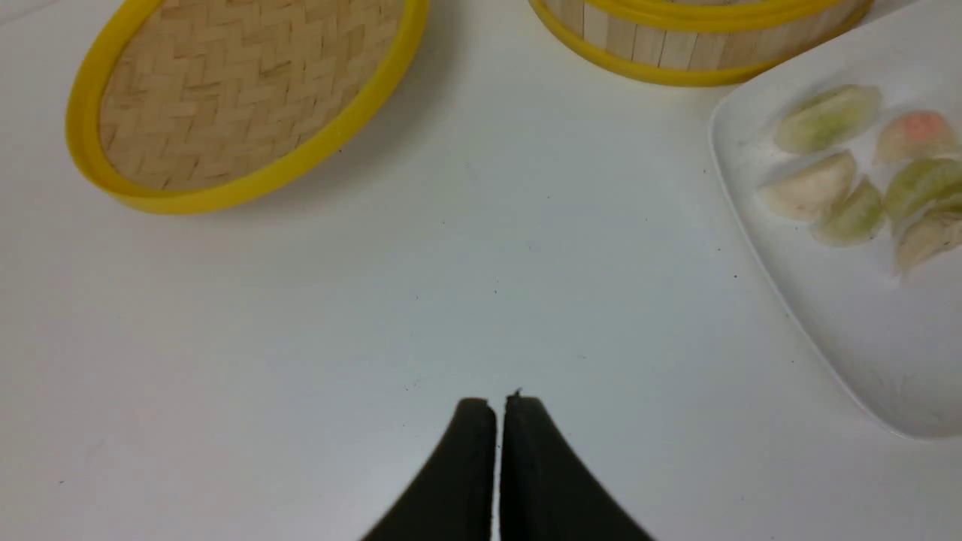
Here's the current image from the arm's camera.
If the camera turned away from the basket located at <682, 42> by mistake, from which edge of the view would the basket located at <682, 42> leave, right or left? Right.
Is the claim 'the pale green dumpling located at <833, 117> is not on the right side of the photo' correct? No.
